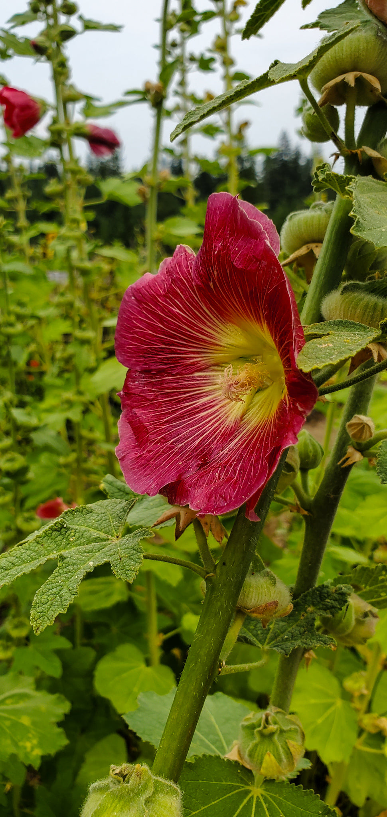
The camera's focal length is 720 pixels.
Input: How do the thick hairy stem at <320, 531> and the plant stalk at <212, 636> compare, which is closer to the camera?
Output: The plant stalk is the nearer one.
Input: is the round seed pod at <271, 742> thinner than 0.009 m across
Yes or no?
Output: no
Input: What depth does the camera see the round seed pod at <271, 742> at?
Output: It's 23.2 cm away.
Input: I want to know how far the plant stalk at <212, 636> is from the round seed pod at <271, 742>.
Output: They're about 6.1 cm apart.
